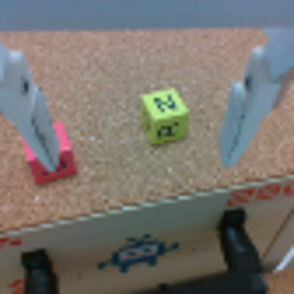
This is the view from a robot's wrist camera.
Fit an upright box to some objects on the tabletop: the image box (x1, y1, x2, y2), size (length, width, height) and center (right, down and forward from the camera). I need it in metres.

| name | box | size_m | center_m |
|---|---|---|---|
| yellow-green cube | [140, 88, 189, 144] | [0.040, 0.038, 0.035] | [0.015, -0.028, 0.352] |

